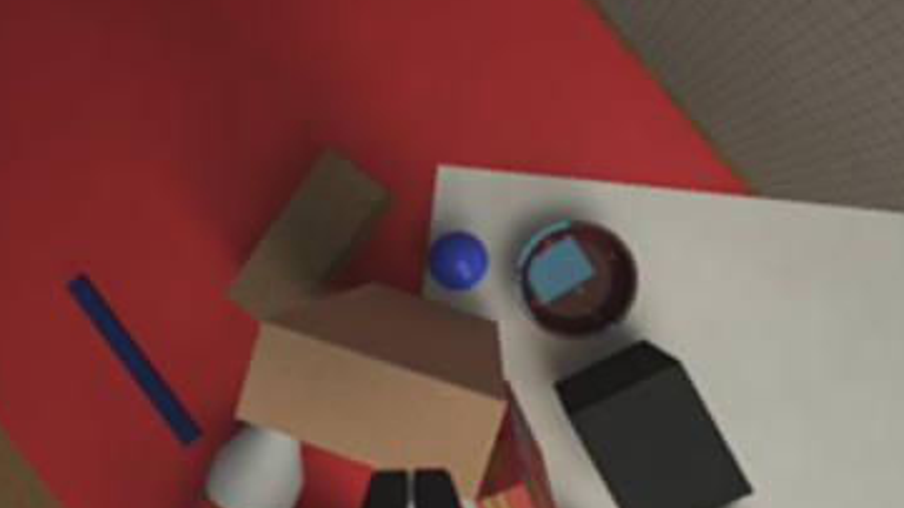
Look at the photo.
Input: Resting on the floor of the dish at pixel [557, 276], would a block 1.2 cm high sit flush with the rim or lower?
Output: yes
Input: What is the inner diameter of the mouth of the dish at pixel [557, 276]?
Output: approximately 7.4 cm
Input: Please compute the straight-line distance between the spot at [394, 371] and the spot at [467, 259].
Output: approximately 18.0 cm
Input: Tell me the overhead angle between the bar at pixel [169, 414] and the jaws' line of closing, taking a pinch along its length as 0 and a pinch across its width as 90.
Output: approximately 54 deg
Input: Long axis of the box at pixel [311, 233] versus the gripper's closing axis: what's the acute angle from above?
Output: approximately 51 deg
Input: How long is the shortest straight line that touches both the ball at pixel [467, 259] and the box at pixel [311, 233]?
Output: approximately 4.3 cm
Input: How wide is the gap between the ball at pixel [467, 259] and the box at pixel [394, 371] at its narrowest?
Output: approximately 1.4 cm
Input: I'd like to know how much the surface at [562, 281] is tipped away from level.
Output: approximately 0 deg
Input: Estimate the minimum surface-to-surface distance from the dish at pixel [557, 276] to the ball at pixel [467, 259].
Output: approximately 1.9 cm
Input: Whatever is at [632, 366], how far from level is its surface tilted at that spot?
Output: approximately 90 deg
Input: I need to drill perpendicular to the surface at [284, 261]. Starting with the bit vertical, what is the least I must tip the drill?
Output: approximately 0 deg
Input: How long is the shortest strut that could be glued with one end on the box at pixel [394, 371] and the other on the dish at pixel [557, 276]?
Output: approximately 2.0 cm
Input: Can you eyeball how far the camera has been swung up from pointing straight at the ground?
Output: approximately 4 deg
